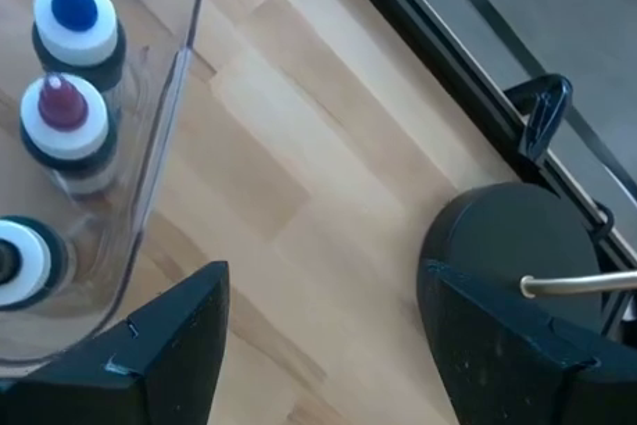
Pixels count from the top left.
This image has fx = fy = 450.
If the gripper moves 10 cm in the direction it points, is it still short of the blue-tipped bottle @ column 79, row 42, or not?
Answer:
no
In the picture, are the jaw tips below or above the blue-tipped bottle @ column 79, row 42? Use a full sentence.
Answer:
In the picture, the jaw tips are below the blue-tipped bottle @ column 79, row 42.
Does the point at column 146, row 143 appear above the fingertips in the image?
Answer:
Yes.
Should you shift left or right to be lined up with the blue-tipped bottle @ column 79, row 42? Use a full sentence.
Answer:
In the photo, the blue-tipped bottle @ column 79, row 42 is found to the left of the gripper.
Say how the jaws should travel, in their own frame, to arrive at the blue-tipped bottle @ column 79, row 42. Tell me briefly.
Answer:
Move 8.6 cm left, 5.5 cm up and 7.4 cm forward.
